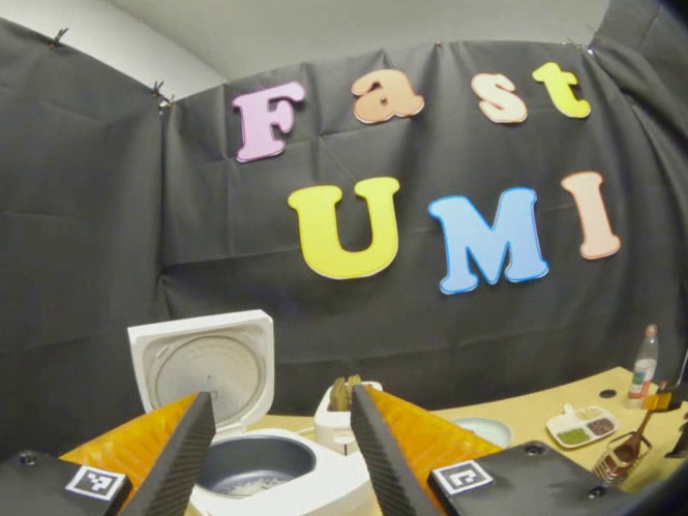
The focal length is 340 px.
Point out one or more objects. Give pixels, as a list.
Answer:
- rice cooker (283, 503)

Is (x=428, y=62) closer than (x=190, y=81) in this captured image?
Yes

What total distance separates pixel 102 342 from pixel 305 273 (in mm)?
734

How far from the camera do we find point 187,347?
19.24 inches

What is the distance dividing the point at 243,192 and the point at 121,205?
0.479 meters

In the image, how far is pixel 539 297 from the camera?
3.030 ft

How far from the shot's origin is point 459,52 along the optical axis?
101.8 centimetres

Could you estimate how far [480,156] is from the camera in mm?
984

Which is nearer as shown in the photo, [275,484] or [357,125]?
[275,484]

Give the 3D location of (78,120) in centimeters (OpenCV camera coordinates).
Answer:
(-91.7, -57.0, 79.4)

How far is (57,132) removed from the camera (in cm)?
70.3

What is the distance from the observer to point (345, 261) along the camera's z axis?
3.400 ft

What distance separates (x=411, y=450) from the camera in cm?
9.4

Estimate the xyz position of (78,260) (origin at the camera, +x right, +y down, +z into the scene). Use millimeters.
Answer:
(-823, 15, 790)

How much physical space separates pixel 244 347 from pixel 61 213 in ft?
2.573

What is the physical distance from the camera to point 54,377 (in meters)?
0.613

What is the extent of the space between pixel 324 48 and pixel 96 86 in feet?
7.281
